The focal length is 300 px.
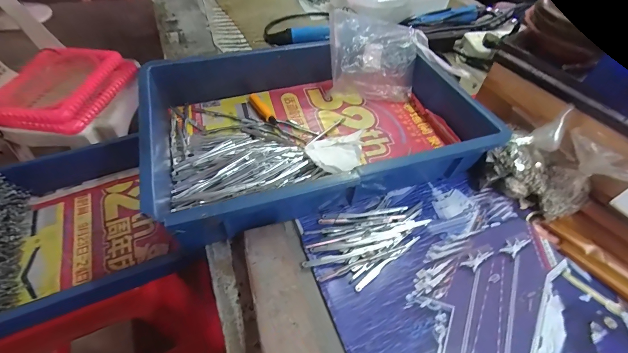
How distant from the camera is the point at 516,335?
11.84 inches

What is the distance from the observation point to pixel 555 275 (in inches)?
13.53

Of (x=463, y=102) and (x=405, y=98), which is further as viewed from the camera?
(x=405, y=98)

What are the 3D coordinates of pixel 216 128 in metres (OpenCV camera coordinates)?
(-0.149, -0.073, 0.458)

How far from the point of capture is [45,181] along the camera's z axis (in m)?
0.577

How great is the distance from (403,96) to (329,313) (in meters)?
0.382

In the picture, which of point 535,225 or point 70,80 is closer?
point 535,225

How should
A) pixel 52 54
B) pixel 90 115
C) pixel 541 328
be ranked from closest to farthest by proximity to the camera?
1. pixel 541 328
2. pixel 90 115
3. pixel 52 54

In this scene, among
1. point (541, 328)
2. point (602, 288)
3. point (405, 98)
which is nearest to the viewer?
point (541, 328)

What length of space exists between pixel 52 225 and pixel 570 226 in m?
0.798

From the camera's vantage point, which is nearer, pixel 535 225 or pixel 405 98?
pixel 535 225

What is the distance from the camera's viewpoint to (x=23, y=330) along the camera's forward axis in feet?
1.411

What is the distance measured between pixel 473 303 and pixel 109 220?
1.920ft

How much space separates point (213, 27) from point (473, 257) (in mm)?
693

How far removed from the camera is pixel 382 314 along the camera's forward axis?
0.306 m

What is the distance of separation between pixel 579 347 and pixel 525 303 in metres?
0.054

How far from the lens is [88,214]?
554 mm

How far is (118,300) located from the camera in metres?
0.482

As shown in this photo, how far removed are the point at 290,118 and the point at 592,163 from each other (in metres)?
0.389

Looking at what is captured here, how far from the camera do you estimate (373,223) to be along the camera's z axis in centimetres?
35.7

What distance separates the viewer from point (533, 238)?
1.228 feet

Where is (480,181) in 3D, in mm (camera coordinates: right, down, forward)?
(226, 7, 409)

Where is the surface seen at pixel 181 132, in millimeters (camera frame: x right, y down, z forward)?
(-195, -65, 441)
